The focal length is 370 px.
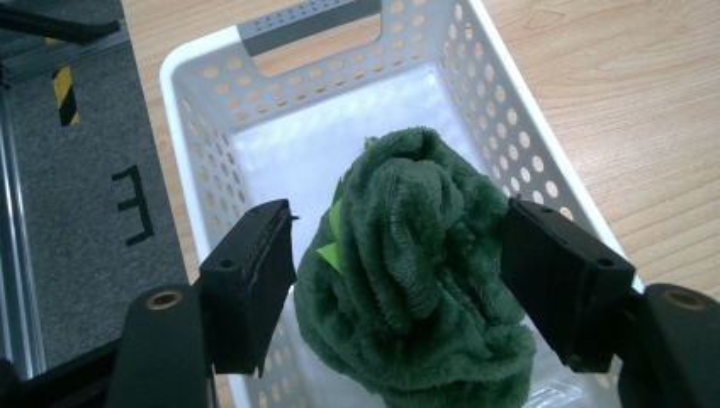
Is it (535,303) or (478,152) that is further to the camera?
(478,152)

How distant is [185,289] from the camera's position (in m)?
0.07

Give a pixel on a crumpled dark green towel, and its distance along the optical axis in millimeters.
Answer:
[416,281], 135 millimeters

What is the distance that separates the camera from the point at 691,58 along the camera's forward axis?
25.8cm

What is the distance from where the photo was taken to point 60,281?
0.85 metres

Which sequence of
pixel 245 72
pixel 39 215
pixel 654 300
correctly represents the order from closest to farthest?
1. pixel 654 300
2. pixel 245 72
3. pixel 39 215

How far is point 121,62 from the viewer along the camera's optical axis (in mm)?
986

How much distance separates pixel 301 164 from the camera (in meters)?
0.25

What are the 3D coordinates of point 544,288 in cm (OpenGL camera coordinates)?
(4.2, -1.9, -8.4)

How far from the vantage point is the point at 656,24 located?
0.27 m

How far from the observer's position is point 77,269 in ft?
2.80

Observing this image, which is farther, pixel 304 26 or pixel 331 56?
pixel 331 56

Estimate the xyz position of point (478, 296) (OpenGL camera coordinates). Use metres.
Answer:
(0.055, -0.043, -0.173)

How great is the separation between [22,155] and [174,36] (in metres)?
0.96

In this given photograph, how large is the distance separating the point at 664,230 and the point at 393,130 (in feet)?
0.60

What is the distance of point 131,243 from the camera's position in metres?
0.86

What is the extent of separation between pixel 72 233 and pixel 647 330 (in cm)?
110.0

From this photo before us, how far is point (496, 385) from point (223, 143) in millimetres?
206
